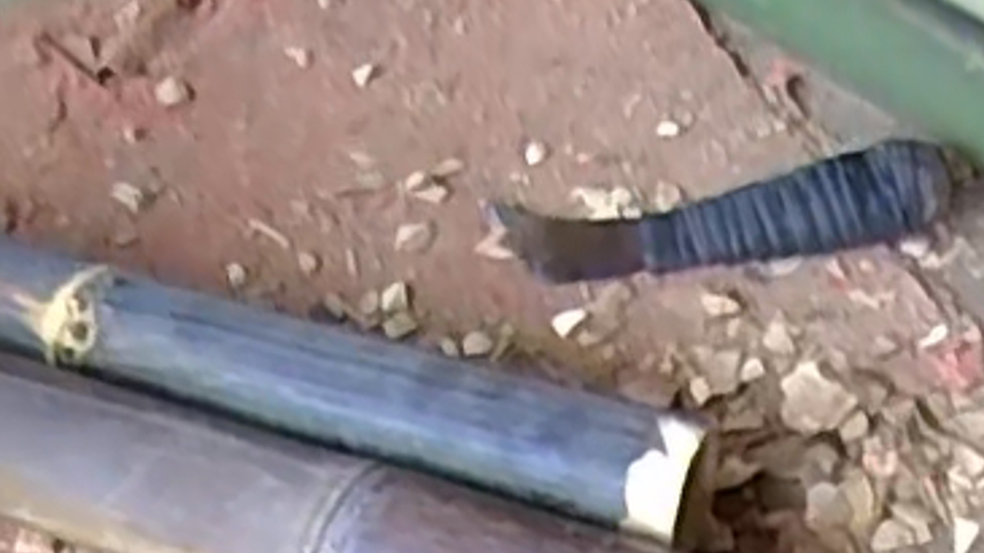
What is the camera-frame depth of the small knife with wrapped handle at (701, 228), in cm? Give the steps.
Edge pixels: (510, 252), (959, 182)
Real span across the line of sight ≈ 20.9 cm
Span in the image = sqrt((959 - 510)^2 + (252 - 182)^2) = 454 px
Focal length ≈ 1540 px
Distance = focal length * real span / span in the image = 1540 * 20.9 / 454 = 70.9 cm
